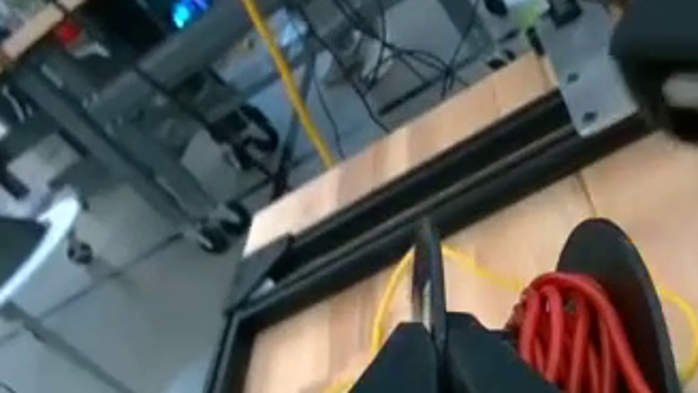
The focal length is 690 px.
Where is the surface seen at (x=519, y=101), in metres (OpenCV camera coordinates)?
(0.130, -0.072, 0.525)

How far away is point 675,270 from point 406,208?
0.217m

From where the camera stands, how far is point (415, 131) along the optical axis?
23.85 inches

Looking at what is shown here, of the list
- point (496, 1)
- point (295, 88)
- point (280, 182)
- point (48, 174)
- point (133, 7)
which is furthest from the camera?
point (48, 174)

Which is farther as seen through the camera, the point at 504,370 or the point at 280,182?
the point at 280,182

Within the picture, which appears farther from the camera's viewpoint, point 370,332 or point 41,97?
point 41,97

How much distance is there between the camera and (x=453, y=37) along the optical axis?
2265 millimetres

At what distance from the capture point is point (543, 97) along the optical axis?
0.481 m

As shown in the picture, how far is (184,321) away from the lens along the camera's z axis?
239.5 cm

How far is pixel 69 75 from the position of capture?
2297 millimetres

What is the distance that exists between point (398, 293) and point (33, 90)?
6.999 feet

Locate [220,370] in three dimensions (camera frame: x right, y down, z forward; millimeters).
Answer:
(-92, 127, 501)

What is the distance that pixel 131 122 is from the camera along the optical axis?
7.913 feet

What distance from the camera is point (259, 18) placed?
2.870 feet

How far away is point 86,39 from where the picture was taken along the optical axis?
2.388 meters

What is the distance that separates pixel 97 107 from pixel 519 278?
2150mm

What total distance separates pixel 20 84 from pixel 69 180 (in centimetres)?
103.4

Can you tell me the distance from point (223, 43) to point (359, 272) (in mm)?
1811

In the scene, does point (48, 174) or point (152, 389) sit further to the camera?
point (48, 174)

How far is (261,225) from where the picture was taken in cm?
66.8

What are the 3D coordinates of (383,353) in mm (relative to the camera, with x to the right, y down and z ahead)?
(4, 20, 87)

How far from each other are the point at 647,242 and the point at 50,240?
154.4cm

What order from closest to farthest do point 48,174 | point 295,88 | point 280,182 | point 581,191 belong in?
point 581,191, point 295,88, point 280,182, point 48,174
